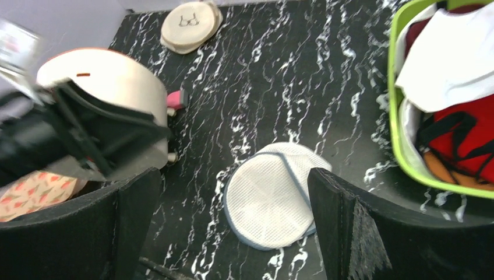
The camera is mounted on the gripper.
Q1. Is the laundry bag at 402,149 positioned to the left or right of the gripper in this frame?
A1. right

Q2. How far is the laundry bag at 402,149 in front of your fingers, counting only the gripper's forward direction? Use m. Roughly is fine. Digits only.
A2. 0.14

